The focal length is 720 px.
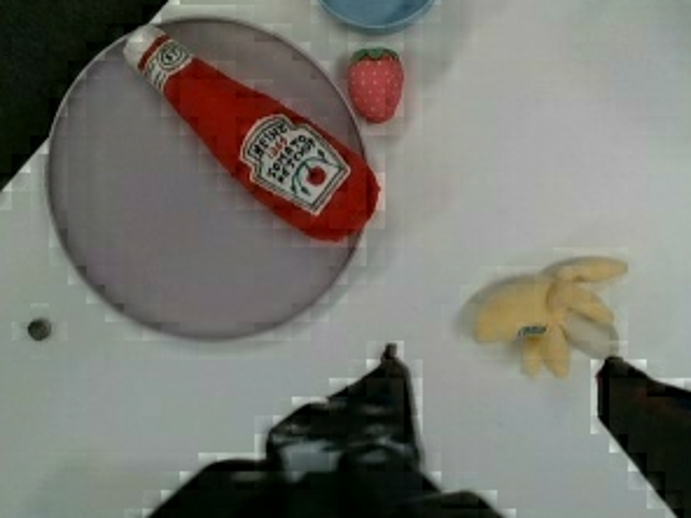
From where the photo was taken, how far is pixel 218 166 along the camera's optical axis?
0.57 metres

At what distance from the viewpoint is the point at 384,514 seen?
8.9 centimetres

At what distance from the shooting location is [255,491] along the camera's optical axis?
100 millimetres

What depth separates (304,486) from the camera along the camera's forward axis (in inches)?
4.34

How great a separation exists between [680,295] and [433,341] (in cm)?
20.3

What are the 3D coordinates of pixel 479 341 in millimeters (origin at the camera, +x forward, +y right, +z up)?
(568, 106, -66)

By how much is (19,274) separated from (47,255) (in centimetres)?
2.5

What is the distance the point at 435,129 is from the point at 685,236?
0.22 metres

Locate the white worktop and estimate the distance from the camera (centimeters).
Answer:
(680, 162), 57.7 centimeters

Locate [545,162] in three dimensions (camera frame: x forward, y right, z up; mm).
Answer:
(573, 160, 78)

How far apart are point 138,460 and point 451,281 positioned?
0.28 m

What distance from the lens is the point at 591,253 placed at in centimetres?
57.4

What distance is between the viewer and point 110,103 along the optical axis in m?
0.57

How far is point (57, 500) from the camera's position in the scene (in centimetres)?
57.1

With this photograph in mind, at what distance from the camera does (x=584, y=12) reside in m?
0.58
